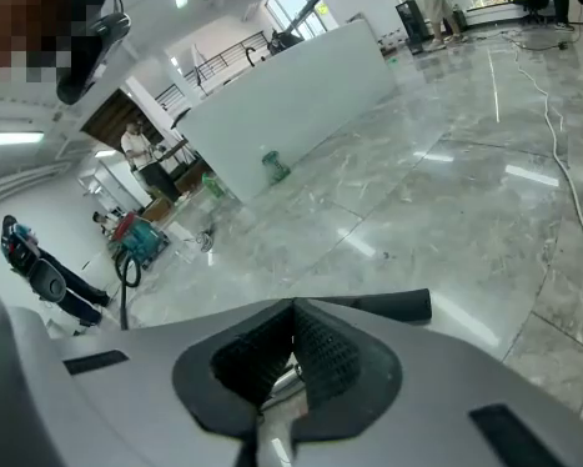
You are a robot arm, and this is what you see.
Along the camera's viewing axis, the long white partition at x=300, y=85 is 82 centimeters out.
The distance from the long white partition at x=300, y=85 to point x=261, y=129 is 33 centimeters.
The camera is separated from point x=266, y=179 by 100 centimeters.
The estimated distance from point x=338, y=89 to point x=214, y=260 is 116 centimeters.
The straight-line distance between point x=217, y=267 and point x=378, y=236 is 62 centimeters.
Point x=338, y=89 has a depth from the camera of 90 centimeters.
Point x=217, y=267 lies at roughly 75 centimeters from the camera.
